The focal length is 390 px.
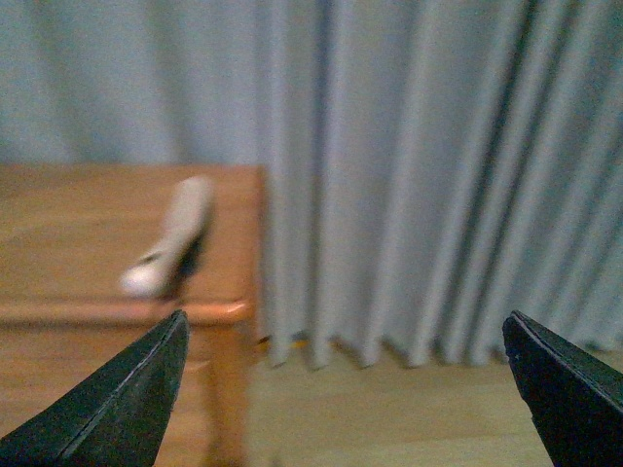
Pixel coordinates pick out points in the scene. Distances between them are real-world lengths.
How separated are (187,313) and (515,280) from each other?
77.2 centimetres

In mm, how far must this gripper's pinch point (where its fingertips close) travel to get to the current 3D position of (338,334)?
876

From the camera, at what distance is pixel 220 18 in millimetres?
612

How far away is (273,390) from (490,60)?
0.784 m

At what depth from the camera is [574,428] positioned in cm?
7.7

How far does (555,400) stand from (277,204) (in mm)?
677

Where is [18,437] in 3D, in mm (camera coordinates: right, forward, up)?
(-46, 61, -32)

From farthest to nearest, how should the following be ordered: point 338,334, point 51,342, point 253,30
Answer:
point 338,334 > point 253,30 > point 51,342

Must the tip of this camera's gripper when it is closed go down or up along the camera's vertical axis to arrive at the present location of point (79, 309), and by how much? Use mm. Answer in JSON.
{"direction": "down", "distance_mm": 49}

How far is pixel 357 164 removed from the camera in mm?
733

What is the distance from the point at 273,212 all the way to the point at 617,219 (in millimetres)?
673

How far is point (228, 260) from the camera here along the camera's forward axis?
44.9cm

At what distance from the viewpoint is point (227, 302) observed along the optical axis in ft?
1.275

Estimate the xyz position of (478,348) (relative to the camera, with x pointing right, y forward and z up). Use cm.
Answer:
(40.3, 93.0, -26.8)

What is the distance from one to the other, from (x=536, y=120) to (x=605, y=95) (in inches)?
4.36

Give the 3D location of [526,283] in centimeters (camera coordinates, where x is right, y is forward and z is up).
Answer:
(48.2, 86.4, -10.3)

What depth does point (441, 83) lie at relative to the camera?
2.143 feet

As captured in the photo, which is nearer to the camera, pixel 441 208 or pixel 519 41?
pixel 519 41

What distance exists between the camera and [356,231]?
810mm

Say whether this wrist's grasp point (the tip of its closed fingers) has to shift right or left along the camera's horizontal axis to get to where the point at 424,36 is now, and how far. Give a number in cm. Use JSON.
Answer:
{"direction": "right", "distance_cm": 17.2}

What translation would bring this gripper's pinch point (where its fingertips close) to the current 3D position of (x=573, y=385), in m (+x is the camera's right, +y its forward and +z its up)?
(0.044, -0.024, -0.007)

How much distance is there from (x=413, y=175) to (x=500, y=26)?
272 millimetres

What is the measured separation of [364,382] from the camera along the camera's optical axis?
91.1 centimetres

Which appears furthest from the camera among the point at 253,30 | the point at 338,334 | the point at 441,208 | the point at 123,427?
the point at 338,334

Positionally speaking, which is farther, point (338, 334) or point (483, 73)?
point (338, 334)

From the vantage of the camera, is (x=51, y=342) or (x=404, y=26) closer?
(x=51, y=342)

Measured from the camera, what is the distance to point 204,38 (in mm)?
626
